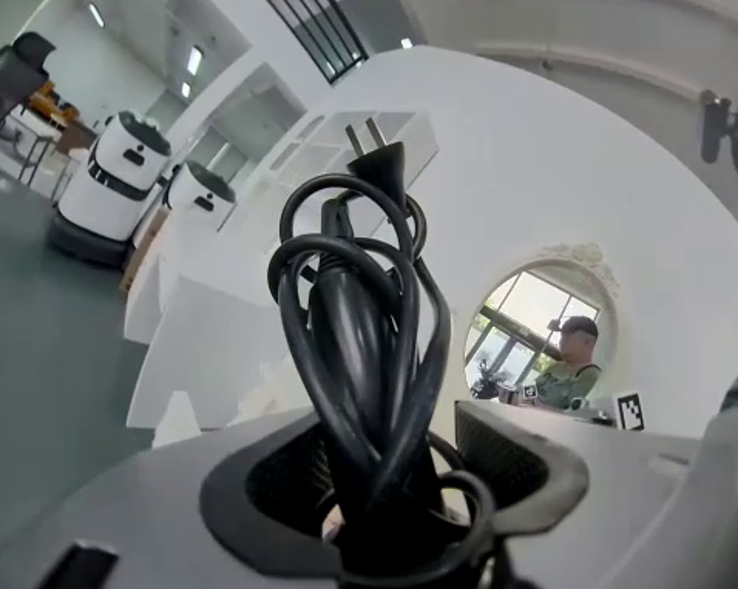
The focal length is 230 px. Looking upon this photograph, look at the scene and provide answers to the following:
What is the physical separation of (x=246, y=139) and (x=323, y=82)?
398.2 cm

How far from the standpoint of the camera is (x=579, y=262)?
0.600 meters

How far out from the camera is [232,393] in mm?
987

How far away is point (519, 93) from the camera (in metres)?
0.995

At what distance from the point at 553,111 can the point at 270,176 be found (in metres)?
1.744

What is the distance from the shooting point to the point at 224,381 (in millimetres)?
948

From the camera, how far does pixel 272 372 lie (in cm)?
54.4

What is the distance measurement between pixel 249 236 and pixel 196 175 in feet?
2.678

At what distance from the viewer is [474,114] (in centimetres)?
109.3

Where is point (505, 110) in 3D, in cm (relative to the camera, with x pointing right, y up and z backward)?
(77.0, 107.5, -99.7)

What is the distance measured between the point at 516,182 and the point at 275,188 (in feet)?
4.357

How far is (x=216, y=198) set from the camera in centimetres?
166.2

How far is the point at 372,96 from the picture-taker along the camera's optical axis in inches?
69.37

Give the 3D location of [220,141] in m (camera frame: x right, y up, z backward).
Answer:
(-4.601, 4.591, -5.728)

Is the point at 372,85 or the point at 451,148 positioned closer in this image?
the point at 451,148

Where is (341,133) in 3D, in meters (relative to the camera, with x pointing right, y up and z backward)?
(-0.168, 0.917, -1.171)

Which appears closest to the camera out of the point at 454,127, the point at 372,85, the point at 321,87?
the point at 454,127

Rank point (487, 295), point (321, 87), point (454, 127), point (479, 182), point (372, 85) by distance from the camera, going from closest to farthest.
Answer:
point (487, 295)
point (479, 182)
point (454, 127)
point (372, 85)
point (321, 87)

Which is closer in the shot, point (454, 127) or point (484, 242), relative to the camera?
point (484, 242)

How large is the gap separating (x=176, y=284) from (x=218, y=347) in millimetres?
326

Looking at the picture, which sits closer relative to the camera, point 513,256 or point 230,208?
point 513,256

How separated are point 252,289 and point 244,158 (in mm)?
7717

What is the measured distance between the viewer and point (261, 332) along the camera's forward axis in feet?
3.194
